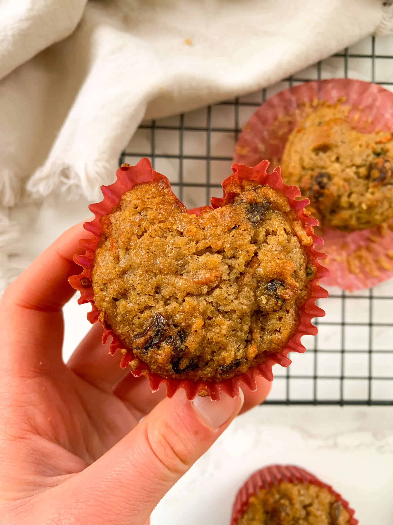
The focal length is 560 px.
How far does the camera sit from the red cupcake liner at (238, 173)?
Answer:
approximately 14.9 cm
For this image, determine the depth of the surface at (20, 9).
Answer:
approximately 20.3 cm
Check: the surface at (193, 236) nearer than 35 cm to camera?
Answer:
yes
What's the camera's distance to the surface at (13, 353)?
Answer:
approximately 17.9 cm
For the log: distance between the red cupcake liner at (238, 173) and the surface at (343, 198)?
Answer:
approximately 7.0 cm
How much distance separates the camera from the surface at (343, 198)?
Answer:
approximately 20.5 cm
